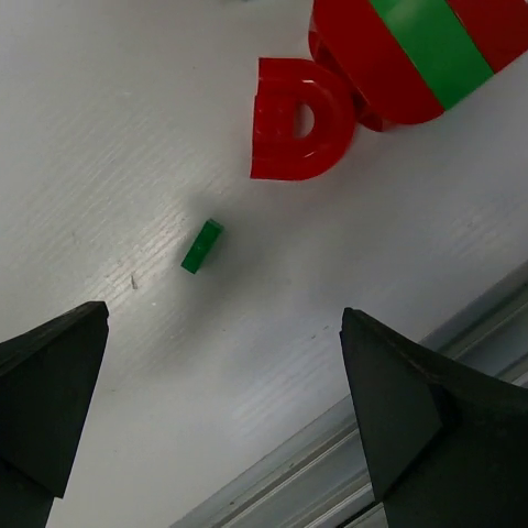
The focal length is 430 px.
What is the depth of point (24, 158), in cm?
19.8
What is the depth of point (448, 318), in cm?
19.5
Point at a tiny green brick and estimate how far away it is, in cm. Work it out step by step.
Location: (202, 244)
Edges: (186, 270), (216, 222)
Apparent size = √((216 − 186)² + (270 − 222)²) = 57 px
Actual size ≈ 2.5 cm
Depth = focal length × actual size ÷ apparent size = 430 × 2.5 ÷ 57 = 18.9 cm
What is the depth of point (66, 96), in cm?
19.0
